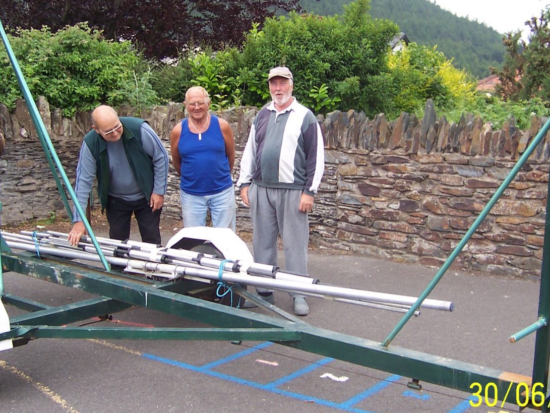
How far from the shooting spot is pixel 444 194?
778cm

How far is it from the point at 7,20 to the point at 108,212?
12.7 meters

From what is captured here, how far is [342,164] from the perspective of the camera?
27.8ft

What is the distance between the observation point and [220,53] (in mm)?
12629

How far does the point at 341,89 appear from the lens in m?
11.4

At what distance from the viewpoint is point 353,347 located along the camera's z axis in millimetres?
3632

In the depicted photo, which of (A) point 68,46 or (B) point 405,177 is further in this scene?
(A) point 68,46

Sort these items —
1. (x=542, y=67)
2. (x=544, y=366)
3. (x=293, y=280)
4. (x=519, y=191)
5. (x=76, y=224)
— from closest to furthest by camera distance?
1. (x=544, y=366)
2. (x=293, y=280)
3. (x=76, y=224)
4. (x=519, y=191)
5. (x=542, y=67)

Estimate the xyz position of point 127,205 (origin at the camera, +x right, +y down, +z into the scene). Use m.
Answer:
(-1.35, -0.01, 6.29)

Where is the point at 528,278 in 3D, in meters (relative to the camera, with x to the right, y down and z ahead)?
(2.75, 0.78, 7.39)

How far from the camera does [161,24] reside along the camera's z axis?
54.5 feet

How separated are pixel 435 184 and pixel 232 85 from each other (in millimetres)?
5227

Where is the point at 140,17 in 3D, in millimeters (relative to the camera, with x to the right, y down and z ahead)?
(-3284, -4615, 16576)

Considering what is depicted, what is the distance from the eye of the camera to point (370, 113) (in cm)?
1201

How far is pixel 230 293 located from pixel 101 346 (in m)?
1.16

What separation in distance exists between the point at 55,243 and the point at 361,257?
13.0 feet

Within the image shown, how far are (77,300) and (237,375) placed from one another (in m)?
2.56

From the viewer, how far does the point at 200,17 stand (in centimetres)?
1716

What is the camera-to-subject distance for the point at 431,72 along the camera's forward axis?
45.8 ft

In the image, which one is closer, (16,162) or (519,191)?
(519,191)

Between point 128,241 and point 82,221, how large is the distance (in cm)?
39

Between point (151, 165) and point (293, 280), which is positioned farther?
point (151, 165)

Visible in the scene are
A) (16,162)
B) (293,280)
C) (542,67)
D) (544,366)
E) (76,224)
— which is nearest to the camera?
(544,366)
